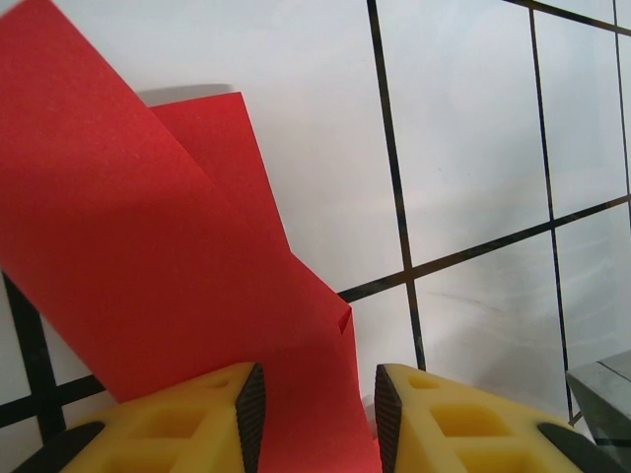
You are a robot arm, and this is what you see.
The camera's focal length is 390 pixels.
Prompt: quick check: the paper at pixel (149, 247) left or right of the tool tip
Response: left

Prompt: The paper at pixel (149, 247): does the gripper go up or down in its camera picture to point straight at it?
Response: up

Prompt: depth from camera for the paper at pixel (149, 247)
[inches] A rough figure will do.
Response: 3

